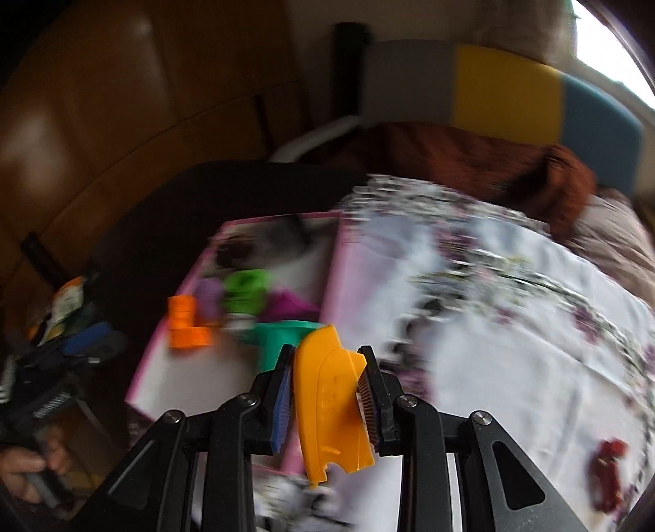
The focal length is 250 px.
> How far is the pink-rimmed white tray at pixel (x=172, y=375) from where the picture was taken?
~22.6 cm
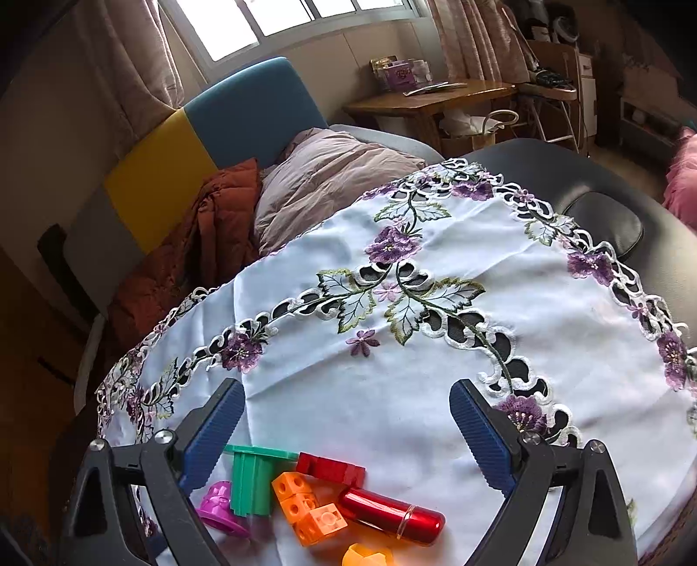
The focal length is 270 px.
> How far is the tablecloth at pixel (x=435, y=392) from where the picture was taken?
~18.6 cm
